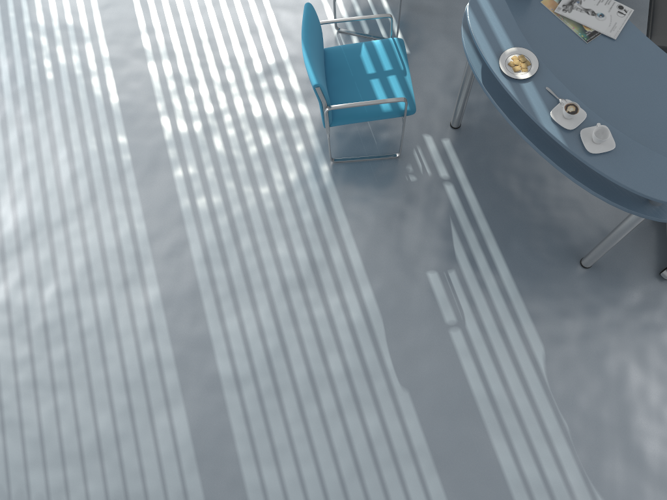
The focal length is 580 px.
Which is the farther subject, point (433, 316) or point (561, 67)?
point (433, 316)

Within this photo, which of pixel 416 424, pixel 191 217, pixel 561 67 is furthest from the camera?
pixel 191 217

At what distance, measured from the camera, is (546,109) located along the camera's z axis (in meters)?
2.31

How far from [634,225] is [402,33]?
73.8 inches

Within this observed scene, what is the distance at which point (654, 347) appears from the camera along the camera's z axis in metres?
2.84

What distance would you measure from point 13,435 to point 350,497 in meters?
1.67

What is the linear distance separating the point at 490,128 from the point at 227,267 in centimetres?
169

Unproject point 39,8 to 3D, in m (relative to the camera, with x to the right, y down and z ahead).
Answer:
(-1.93, -1.59, 3.79)

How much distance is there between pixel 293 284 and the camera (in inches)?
120

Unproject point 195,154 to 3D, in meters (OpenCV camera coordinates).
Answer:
(-0.80, -0.55, 3.34)

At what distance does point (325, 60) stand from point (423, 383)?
175 centimetres

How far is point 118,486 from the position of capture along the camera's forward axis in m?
2.72

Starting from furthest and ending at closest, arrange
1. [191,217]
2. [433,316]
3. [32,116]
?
1. [32,116]
2. [191,217]
3. [433,316]

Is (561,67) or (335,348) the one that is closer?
(561,67)

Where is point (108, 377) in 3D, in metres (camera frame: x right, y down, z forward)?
(-1.13, 0.64, 2.91)

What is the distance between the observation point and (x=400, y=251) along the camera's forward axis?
308 centimetres

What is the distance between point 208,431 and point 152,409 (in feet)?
0.99

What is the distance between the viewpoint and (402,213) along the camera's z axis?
316cm

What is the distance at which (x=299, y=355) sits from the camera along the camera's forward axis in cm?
290

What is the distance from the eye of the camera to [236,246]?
3.13 meters

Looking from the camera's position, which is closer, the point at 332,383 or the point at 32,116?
the point at 332,383

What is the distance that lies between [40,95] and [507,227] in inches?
114

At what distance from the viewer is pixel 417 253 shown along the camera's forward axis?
3.07 meters
